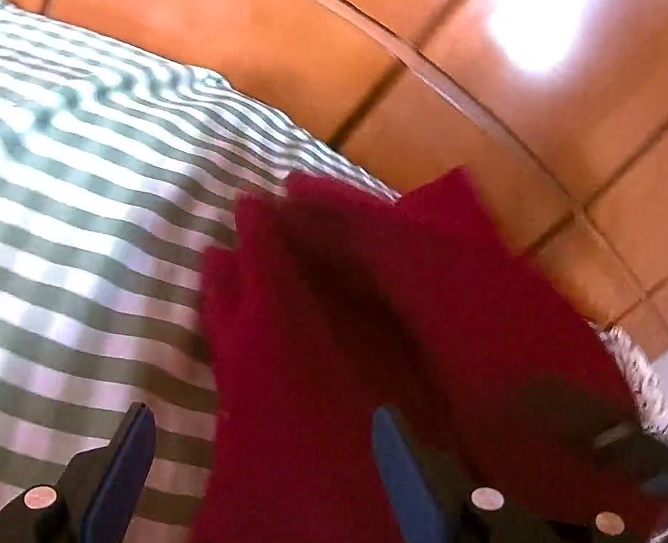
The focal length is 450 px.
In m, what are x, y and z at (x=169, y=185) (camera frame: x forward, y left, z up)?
(0.292, 0.112, 0.061)

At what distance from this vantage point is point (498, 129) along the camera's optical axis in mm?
577

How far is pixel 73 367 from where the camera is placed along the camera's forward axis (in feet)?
0.575

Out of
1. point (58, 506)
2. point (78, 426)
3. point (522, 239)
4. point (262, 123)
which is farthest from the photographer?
point (522, 239)

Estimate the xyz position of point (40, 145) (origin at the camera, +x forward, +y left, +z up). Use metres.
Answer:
(0.237, 0.186, 0.087)

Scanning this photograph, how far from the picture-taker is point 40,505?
5.9 centimetres

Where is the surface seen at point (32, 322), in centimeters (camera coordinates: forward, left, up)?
(17.3, 14.0, -2.2)

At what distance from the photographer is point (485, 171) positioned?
62.6cm

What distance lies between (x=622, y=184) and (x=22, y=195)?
2.682ft

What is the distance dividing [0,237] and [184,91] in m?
0.270

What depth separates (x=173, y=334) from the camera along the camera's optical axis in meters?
0.224

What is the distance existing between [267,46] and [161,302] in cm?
37.5

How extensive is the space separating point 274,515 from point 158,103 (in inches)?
13.58

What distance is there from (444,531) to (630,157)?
0.763 meters

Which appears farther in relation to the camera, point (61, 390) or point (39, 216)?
point (39, 216)

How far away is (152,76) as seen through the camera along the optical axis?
0.361 meters

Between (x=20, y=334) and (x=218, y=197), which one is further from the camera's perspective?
(x=218, y=197)

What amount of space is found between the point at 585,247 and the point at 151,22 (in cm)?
78.8

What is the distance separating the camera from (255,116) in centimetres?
45.7

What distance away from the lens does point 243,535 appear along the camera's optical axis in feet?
0.472

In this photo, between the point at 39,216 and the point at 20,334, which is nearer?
the point at 20,334

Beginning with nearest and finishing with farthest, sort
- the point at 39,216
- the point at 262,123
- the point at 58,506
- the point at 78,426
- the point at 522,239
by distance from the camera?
the point at 58,506
the point at 78,426
the point at 39,216
the point at 262,123
the point at 522,239

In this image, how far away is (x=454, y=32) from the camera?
478 millimetres
